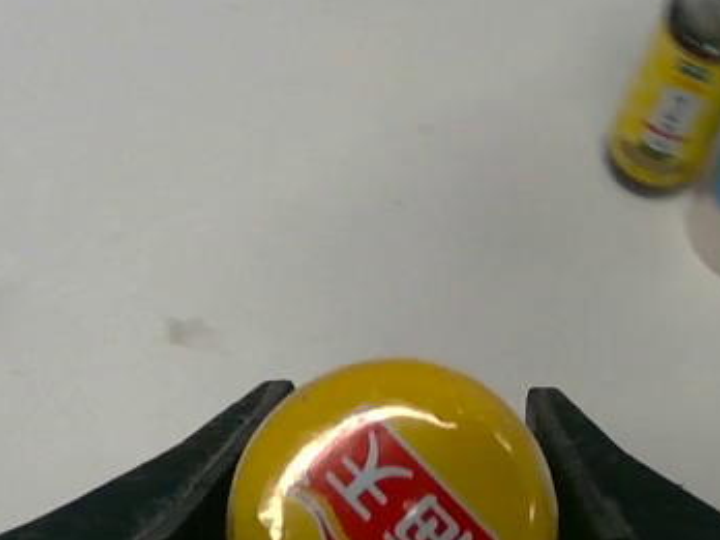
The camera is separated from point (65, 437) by 343 mm.
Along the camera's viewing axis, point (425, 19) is 396 mm out.
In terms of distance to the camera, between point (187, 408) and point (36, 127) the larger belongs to point (36, 127).
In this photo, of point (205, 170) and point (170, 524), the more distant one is point (205, 170).
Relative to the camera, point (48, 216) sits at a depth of 380 mm.
